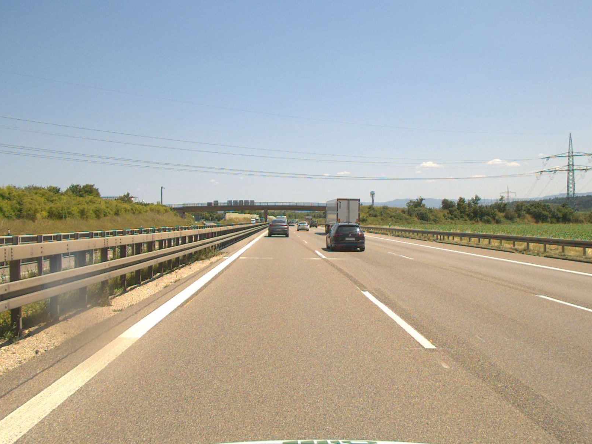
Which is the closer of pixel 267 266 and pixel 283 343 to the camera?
pixel 283 343

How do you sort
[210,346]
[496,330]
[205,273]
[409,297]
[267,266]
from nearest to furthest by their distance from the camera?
1. [210,346]
2. [496,330]
3. [409,297]
4. [205,273]
5. [267,266]

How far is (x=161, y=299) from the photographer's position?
447 inches

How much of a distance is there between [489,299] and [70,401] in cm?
879

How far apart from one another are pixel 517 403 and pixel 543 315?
526cm

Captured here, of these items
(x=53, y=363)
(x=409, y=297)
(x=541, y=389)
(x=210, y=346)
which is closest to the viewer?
(x=541, y=389)

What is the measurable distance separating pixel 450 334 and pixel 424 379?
96.4 inches

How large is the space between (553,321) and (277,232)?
46302 millimetres

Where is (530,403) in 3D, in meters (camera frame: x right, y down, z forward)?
(1.98, 1.46, 5.04)

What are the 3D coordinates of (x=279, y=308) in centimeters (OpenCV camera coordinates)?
(-29, 143, 1042)

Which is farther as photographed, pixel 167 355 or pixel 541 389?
pixel 167 355

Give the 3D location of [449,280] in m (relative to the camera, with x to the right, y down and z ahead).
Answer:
(3.96, 1.44, 15.40)

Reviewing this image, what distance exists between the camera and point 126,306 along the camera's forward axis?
10744 mm

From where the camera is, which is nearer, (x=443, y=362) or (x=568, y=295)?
(x=443, y=362)

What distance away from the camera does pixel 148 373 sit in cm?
595

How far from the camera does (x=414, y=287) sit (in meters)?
13.9

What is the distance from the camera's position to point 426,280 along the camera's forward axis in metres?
15.5

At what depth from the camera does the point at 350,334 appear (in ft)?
26.4

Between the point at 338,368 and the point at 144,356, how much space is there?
219 cm

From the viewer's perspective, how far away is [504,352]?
7.00 metres

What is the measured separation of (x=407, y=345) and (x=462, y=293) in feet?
18.9

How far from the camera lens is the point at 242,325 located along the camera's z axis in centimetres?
860

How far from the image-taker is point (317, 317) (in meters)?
9.52
